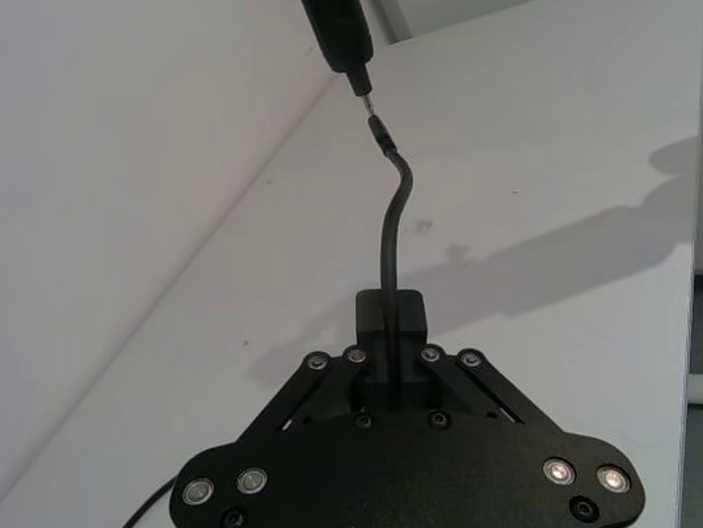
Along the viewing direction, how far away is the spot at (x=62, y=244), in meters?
0.544 m.
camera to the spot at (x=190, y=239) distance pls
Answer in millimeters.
689 mm.
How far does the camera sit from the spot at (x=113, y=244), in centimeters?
59.4 cm.
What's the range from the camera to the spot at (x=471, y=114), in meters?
0.638 m.
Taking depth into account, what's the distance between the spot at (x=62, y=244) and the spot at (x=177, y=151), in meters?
0.205 m.
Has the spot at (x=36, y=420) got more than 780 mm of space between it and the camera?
No.
